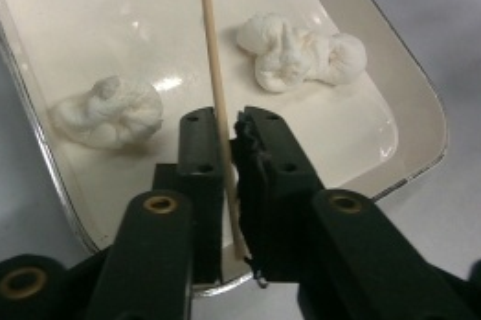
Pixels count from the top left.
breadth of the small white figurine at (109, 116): 3 cm.
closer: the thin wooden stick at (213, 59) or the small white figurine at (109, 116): The small white figurine.
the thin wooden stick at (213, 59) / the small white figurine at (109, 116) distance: 5 cm.
